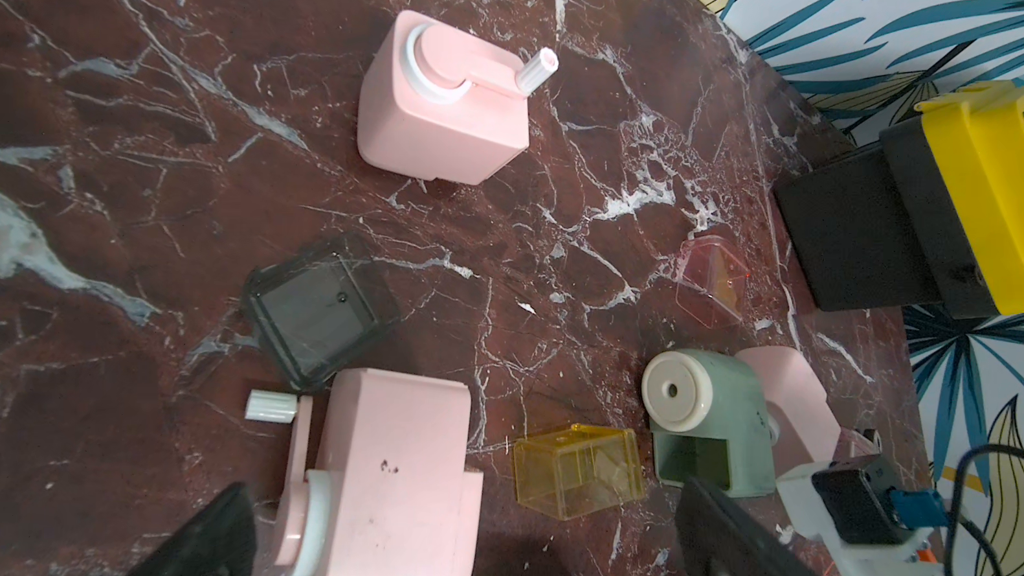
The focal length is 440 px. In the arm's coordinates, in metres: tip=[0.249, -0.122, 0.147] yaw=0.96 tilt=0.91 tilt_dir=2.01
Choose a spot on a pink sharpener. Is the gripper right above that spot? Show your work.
Pink sharpener: at (386, 490)
Going straight down, the gripper lands at: (350, 451)
Error right in the image ≈ 0.015 m
Error up in the image ≈ -0.014 m
Image right, in the arm's axes = (cos(yaw), sin(yaw)) = (cos(0.96), sin(0.96)) = (0.574, 0.819)
Image up, in the arm's axes = (-sin(yaw), cos(yaw)) = (-0.819, 0.574)
Move = error right · image right + error up · image up = 0.015 · (0.574, 0.819) + (-0.014) · (-0.819, 0.574) = (0.020, 0.004) m
Goal = tip + move = (0.249, -0.122) + (0.020, 0.004) = (0.269, -0.118) m
Length of the move = √(0.020² + 0.004²) = 0.02040 m
Lined up (within 0.02 m)? 0.02040 ≥ 0.02, so no
